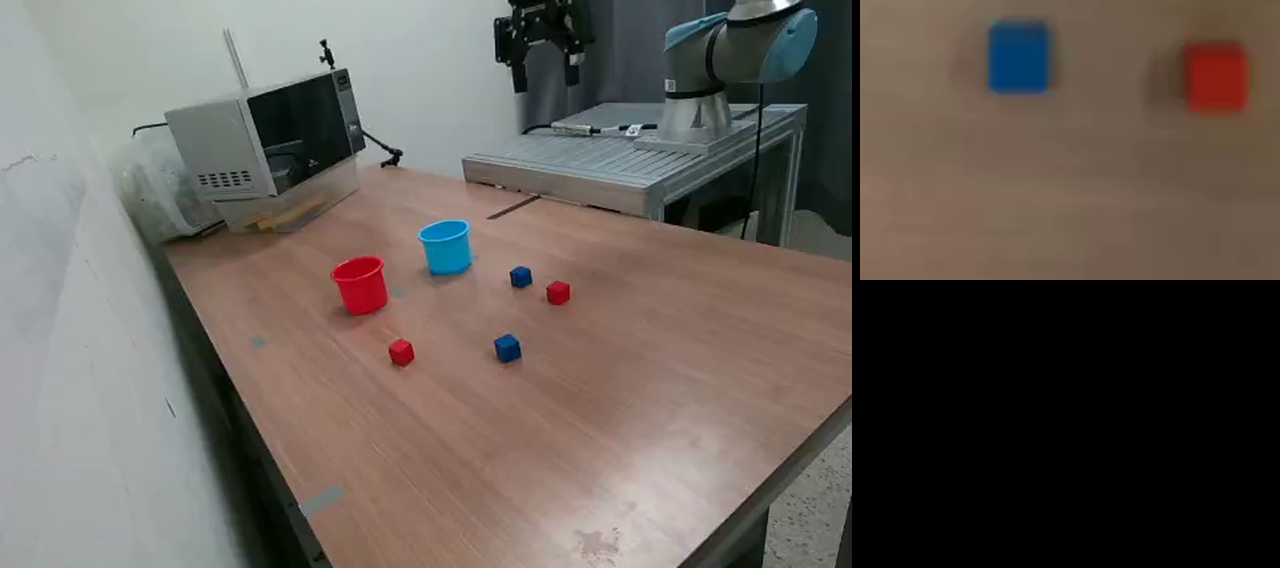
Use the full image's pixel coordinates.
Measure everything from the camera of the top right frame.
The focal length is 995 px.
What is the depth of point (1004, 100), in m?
0.454
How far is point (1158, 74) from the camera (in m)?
0.456
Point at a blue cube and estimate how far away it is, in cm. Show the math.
Pixel: (1015, 56)
Opposite edges: (988, 57), (1051, 57)
Apparent size = 1051 − 988 = 63 px
Physical size ≈ 2.7 cm
Depth = focal length × physical size / apparent size = 995 × 2.7 / 63 = 42.6 cm
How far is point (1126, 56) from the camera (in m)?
0.453
